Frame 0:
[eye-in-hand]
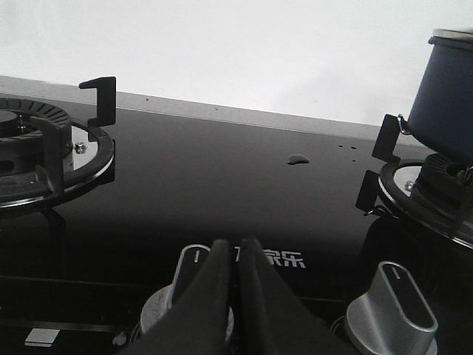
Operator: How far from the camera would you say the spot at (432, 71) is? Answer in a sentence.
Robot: The camera is separated from the spot at (432, 71) by 12.1 inches.
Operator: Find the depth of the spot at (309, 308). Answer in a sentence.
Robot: The camera sees the spot at (309, 308) at a depth of 8.1 inches.
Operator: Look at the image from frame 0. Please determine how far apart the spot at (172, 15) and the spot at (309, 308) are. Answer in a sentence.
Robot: The spot at (172, 15) and the spot at (309, 308) sit about 17.0 inches from each other.
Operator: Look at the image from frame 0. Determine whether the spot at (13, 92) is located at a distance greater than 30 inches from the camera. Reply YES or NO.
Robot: NO
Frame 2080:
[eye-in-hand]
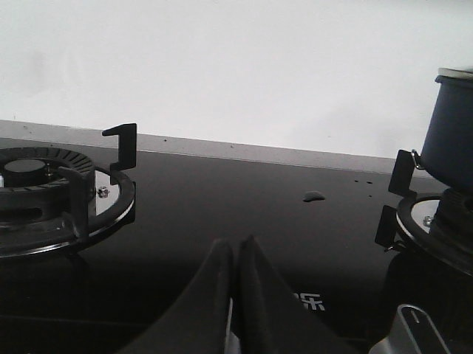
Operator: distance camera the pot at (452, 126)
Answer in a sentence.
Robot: The camera is separated from the pot at (452, 126) by 11.8 inches.
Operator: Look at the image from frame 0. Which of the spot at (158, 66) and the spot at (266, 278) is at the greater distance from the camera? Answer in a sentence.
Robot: Measured from the camera, the farther of the spot at (158, 66) and the spot at (266, 278) is the spot at (158, 66).
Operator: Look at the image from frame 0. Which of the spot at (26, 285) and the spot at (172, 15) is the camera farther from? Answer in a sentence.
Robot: Measured from the camera, the farther of the spot at (26, 285) and the spot at (172, 15) is the spot at (172, 15).
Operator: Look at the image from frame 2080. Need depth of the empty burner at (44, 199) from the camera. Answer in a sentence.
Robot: The camera is separated from the empty burner at (44, 199) by 11.1 inches.
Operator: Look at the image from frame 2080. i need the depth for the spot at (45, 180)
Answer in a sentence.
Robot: The spot at (45, 180) has a depth from the camera of 12.4 inches.
